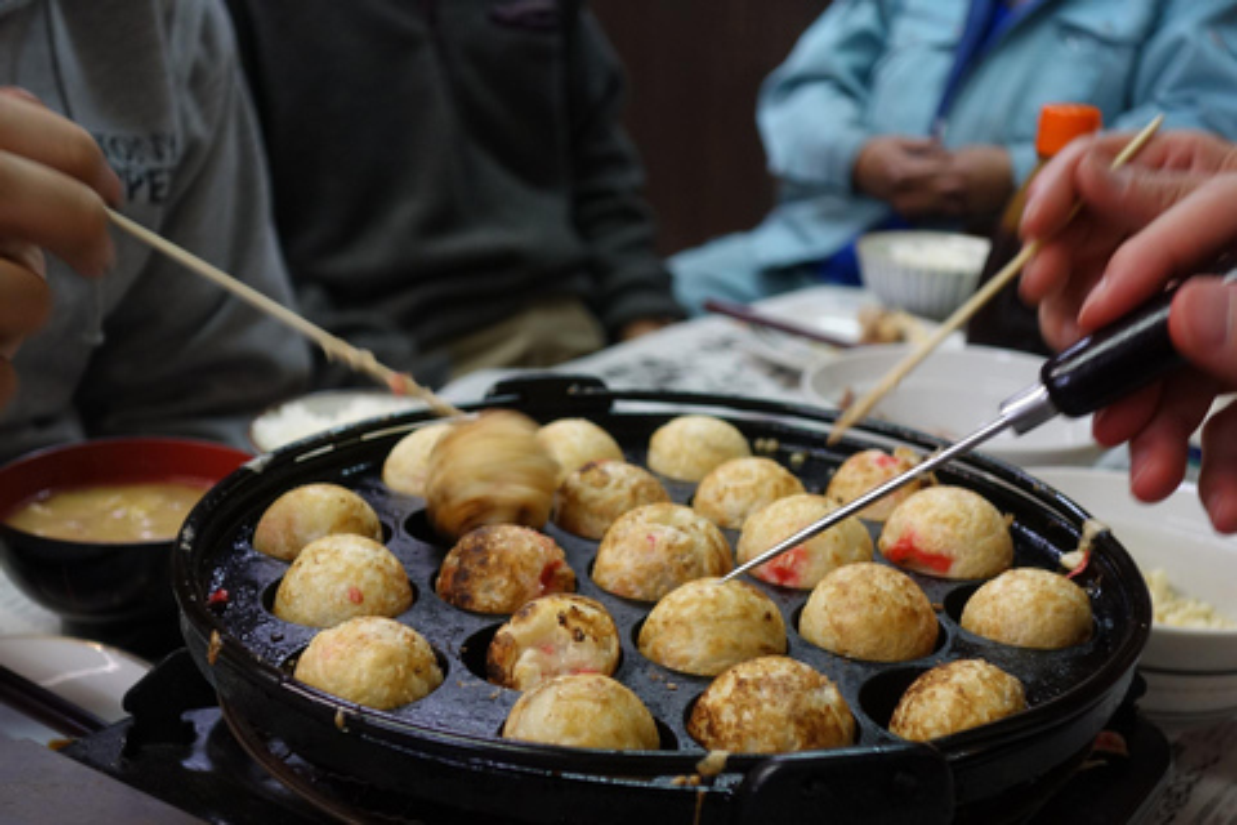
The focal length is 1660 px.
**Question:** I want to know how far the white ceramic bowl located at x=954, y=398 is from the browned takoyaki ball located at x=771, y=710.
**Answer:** 31.0cm

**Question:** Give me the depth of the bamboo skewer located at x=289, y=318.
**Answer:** 48.5cm

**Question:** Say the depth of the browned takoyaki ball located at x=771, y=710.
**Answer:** 40.1cm

